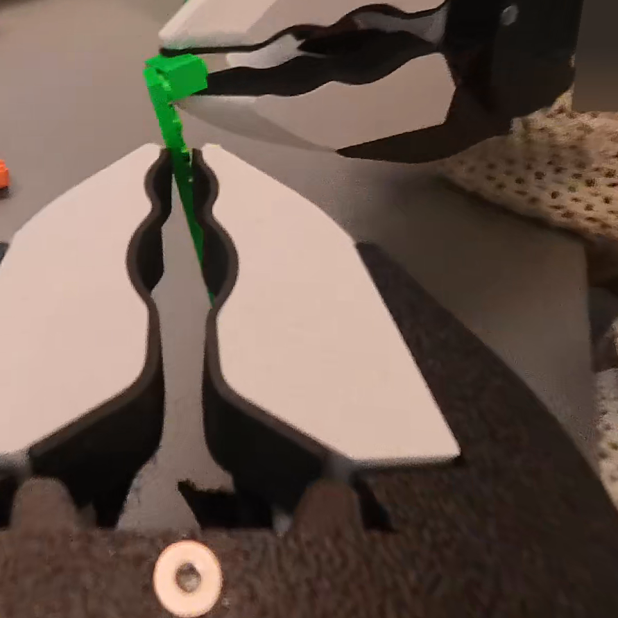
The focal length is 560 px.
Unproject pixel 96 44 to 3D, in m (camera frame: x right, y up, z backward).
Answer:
(-0.150, 0.188, -0.349)

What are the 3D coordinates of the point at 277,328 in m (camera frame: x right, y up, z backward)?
(-0.005, -0.002, -0.083)

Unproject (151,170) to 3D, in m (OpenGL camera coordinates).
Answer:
(-0.032, 0.028, -0.106)

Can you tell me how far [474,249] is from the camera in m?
0.301

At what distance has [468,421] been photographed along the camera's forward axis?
0.256 feet

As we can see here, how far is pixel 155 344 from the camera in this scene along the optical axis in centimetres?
7.7

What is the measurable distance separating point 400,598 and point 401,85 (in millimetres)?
142

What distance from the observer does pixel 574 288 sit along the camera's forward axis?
0.302 metres

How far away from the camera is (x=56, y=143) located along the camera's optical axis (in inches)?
10.38

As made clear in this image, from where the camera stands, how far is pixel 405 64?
161 mm

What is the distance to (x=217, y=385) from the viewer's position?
74 millimetres

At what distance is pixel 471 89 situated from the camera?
186 mm

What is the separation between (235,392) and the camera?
74 millimetres
